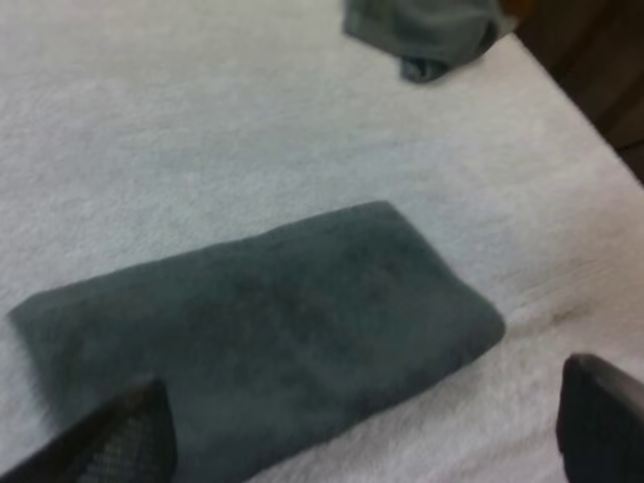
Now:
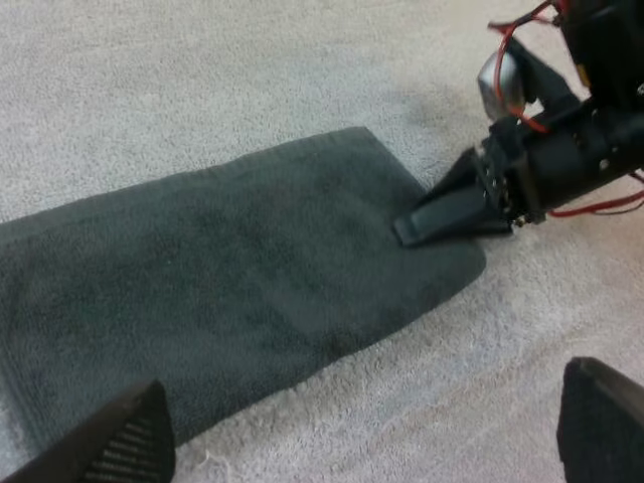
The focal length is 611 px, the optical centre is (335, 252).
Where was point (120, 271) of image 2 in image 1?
[164, 333]
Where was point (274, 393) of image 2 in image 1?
[306, 449]
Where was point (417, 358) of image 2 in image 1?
[442, 422]
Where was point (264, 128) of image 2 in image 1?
[295, 203]
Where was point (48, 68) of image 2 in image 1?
[104, 150]
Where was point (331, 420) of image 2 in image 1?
[361, 480]
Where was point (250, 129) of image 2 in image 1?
[282, 203]
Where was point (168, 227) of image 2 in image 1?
[208, 293]
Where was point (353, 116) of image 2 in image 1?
[377, 192]
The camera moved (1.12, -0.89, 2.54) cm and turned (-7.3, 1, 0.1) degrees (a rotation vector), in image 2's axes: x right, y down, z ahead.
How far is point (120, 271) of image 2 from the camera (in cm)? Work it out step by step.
Same point in image 1: (164, 333)
Lens distortion: small
Corrected for the turn = (164, 333) rotated by (7.3, -1, -0.1) degrees = (154, 255)
Parallax in x = 154 - 120 = 34 px
Pixels from centre = 154 - 335 = -181 px
Depth = (focal length × move right - pixels from centre × move ahead) / parallax = (611 × 1.12 - (-181) × 2.54) / 34 = (684.32 - (-459.74)) / 34 = 1144.06 / 34 = 33.6 cm
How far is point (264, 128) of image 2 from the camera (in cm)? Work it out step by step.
Same point in image 1: (295, 203)
Lens distortion: small
Corrected for the turn = (295, 203) rotated by (7.3, -1, -0.1) degrees = (283, 123)
Parallax in x = 283 - 264 = 19 px
Pixels from centre = 283 - 335 = -52 px
Depth = (focal length × move right - pixels from centre × move ahead) / parallax = (611 × 1.12 - (-52) × 2.54) / 19 = (684.32 - (-132.08)) / 19 = 816.4 / 19 = 43.0 cm
